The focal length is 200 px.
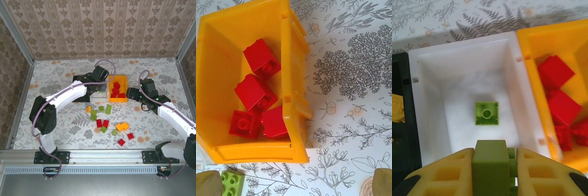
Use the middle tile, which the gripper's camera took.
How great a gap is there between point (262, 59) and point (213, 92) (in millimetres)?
74

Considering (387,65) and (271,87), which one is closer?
(387,65)

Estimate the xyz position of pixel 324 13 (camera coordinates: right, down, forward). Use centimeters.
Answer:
(4.3, -11.8, 27.6)

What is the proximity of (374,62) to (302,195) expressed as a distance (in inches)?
6.95

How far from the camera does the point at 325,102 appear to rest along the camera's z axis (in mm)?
242

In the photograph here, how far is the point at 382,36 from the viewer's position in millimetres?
237

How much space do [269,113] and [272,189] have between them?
0.312ft

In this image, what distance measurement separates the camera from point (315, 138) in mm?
235

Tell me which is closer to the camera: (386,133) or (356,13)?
(386,133)

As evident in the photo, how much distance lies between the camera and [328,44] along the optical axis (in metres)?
0.261

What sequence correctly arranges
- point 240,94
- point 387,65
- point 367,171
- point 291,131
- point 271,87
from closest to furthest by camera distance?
point 291,131 < point 367,171 < point 387,65 < point 240,94 < point 271,87

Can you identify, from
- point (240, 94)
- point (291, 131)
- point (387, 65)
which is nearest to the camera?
point (291, 131)

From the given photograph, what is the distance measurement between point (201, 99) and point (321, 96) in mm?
142

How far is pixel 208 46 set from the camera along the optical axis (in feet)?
0.793

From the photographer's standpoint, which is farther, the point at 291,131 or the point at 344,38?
the point at 344,38

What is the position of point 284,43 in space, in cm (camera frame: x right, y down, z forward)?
(-0.9, -5.3, 19.2)

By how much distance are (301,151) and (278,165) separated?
6.5 centimetres

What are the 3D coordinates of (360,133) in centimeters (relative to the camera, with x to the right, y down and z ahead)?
(7.4, 4.0, 21.7)

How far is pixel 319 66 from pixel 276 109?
83mm

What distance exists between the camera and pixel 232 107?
0.268m

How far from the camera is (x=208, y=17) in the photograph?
240 mm

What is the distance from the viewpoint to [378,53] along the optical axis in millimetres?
233

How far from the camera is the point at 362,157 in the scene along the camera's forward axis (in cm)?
21.0
